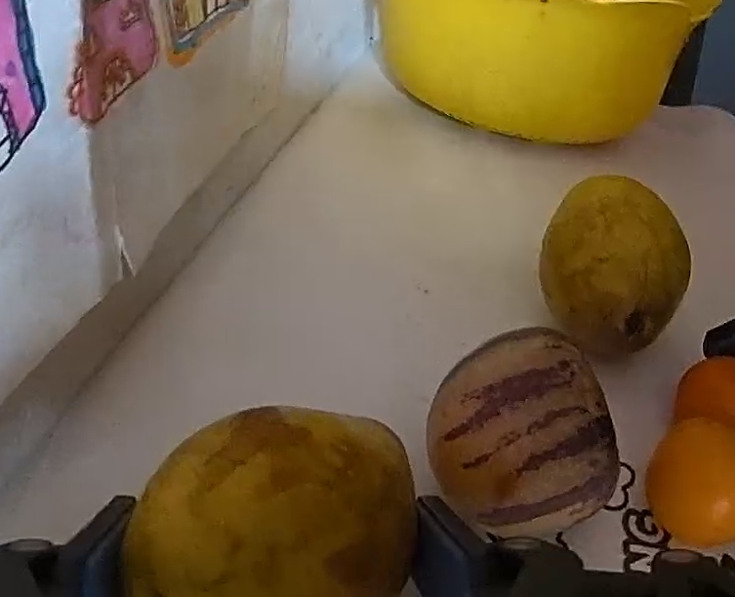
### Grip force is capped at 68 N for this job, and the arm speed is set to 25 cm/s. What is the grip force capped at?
The grip force is capped at 68 N.

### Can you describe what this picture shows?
A gripper's jaws are at either side of a mottled yellow fruit on a white surface, with other fruit nearby, a yellow container at the back and colorful drawings on the left.

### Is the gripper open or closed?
Open, around a fruit

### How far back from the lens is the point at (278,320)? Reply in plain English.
In this image, the depth of the point at (278,320) is roughly 23.7 cm.

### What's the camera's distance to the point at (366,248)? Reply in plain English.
From the viewpoint of this photo, the point at (366,248) is 28.2 cm away.

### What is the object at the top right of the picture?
A yellow bowl or tub

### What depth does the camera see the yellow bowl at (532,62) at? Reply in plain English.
The z-distance from the camera to the yellow bowl at (532,62) is 33.9 cm.

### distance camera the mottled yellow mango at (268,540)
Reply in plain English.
The camera depth at the mottled yellow mango at (268,540) is 11.0 cm.

